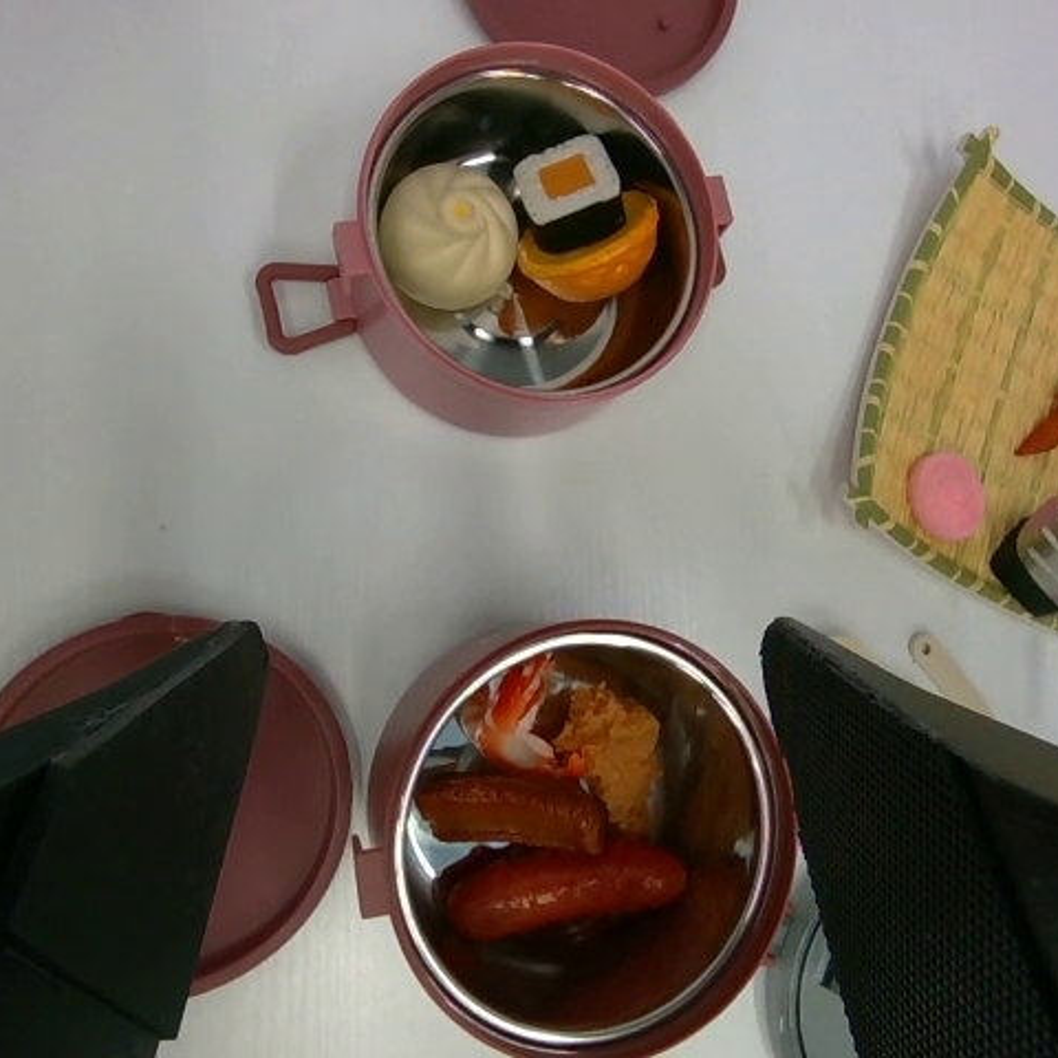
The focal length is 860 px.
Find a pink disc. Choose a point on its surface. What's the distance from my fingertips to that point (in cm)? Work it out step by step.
Where the fingertips would meet: at (506, 641), depth ≈ 14.9 cm
Pink disc: at (946, 486), depth ≈ 42.2 cm
Ahead = object depth - fingertip depth = 42.2 - 14.9 = 27.3 cm
Right of the fingertips ≈ 21.9 cm
Down from the fingertips ≈ -4.1 cm
Distance = sqrt(ahead^2 + right^2 + down^2) = sqrt(27.3^2 + 21.9^2 + (-4.1)^2) = 35.2 cm
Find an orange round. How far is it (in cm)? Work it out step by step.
Pixel: (594, 274)
Edge pixels: (534, 279), (656, 228)
Size in pixels = sqrt((656 - 534)^2 + (279 - 228)^2) = 132 px
Physical size ≈ 5.3 cm
Depth = focal length * physical size / size in pixels = 860 * 5.3 / 132 = 34.5 cm
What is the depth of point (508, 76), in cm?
33.9
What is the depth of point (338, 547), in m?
0.362
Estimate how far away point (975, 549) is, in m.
0.431
